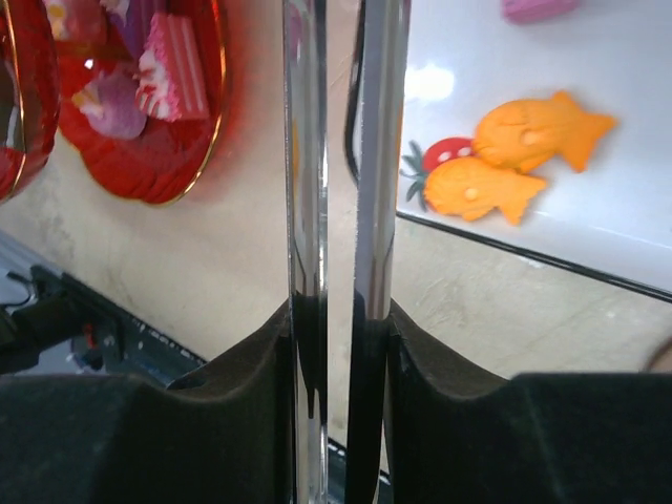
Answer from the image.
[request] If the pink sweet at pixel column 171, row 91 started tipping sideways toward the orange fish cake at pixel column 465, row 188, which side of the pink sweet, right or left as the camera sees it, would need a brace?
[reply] Right.
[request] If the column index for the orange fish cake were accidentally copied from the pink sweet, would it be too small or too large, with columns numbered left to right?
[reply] Too small.
